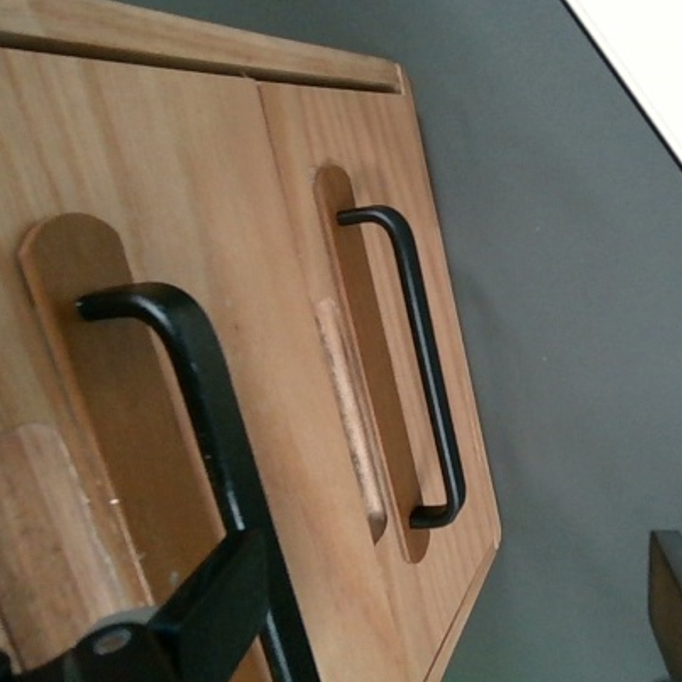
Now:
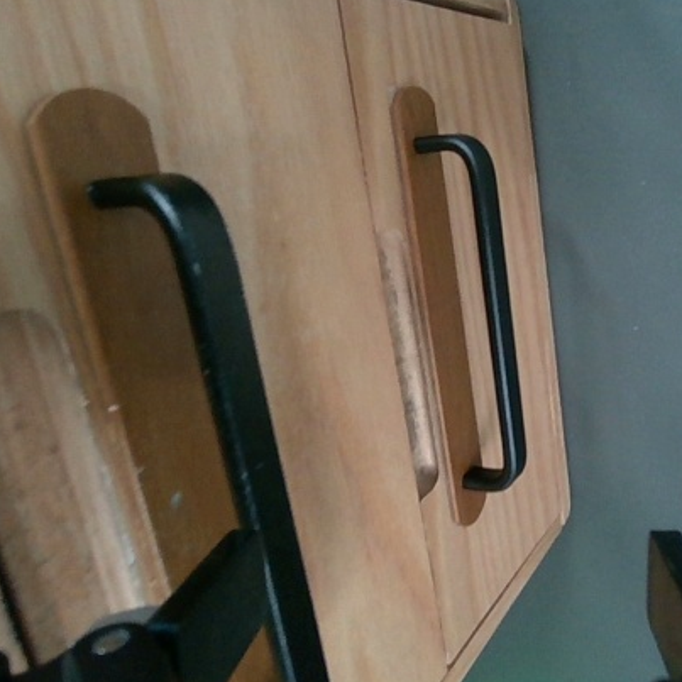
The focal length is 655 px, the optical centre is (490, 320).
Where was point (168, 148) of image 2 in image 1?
[135, 255]
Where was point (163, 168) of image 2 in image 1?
[134, 275]
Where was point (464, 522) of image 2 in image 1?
[414, 559]
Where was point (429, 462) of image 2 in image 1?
[376, 509]
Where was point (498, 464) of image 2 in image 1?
[439, 500]
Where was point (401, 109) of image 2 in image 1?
[323, 187]
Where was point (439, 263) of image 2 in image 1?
[368, 323]
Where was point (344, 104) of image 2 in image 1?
[275, 190]
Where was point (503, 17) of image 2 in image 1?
[397, 89]
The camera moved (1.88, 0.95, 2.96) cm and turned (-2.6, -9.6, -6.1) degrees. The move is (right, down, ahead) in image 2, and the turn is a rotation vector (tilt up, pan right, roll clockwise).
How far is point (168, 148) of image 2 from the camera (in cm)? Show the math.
In image 1: (135, 255)
Lens distortion: small
Corrected for the turn = (135, 255) rotated by (2.6, 9.6, 6.1) degrees = (274, 201)
Disparity in x = 274 - 168 = 106 px
Pixels from centre = 274 - 490 = -216 px
Depth = (focal length * move right - pixels from centre * move ahead) / disparity = (655 * 1.88 - (-216) * 2.96) / 106 = (1231.4 - (-639.36)) / 106 = 1870.76 / 106 = 17.6 cm
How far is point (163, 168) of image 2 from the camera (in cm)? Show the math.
In image 1: (134, 275)
Lens distortion: small
Corrected for the turn = (134, 275) rotated by (2.6, 9.6, 6.1) degrees = (272, 220)
Disparity in x = 272 - 163 = 109 px
Pixels from centre = 272 - 490 = -218 px
Depth = (focal length * move right - pixels from centre * move ahead) / disparity = (655 * 1.88 - (-218) * 2.96) / 109 = (1231.4 - (-645.28)) / 109 = 1876.68 / 109 = 17.2 cm
